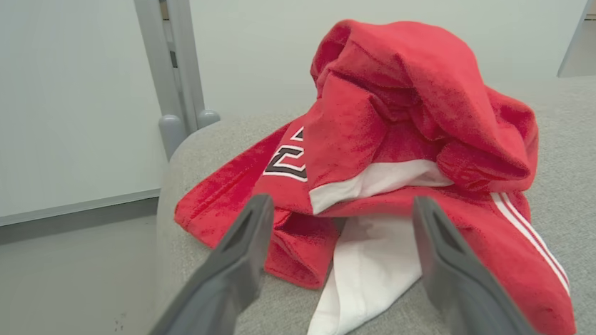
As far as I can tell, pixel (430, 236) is 3.4 in from the camera.
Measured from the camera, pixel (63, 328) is 22.4 in away.
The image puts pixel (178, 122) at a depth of 26.5 in.
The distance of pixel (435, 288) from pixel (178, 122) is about 25.7 in.
